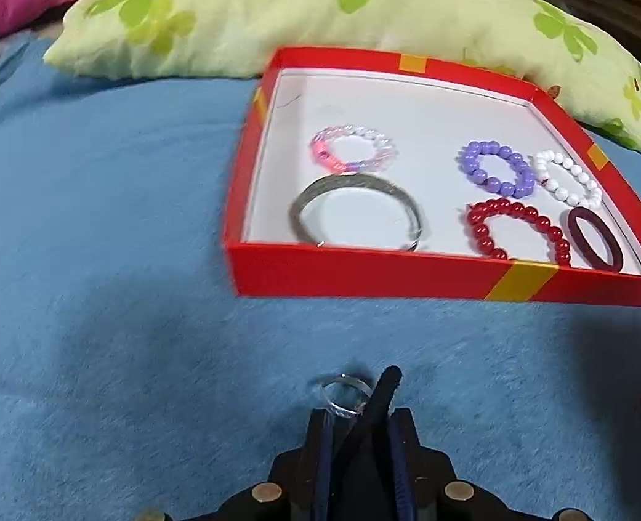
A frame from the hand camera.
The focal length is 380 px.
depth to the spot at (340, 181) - 20.4 cm
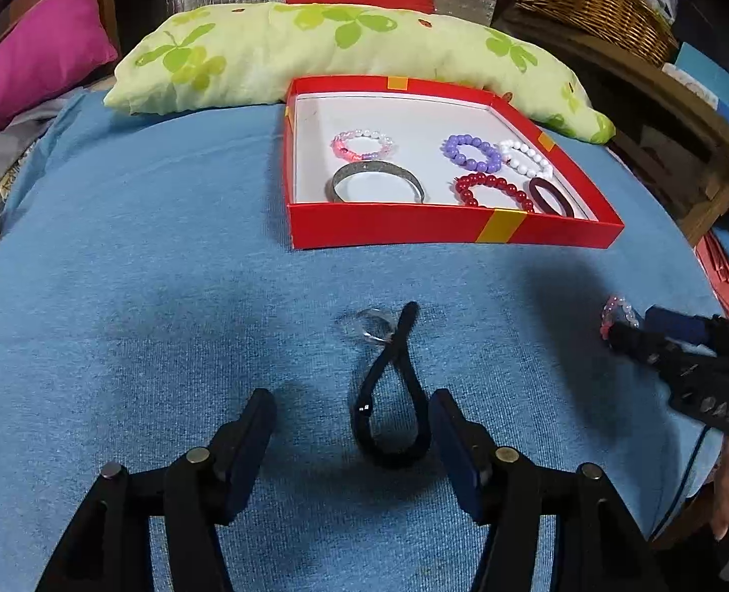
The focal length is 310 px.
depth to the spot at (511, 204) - 21.4 cm
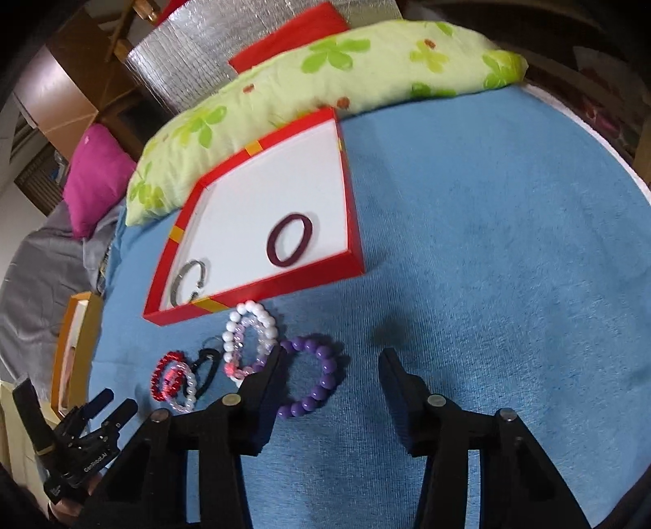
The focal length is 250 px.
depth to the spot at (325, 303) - 18.0 cm
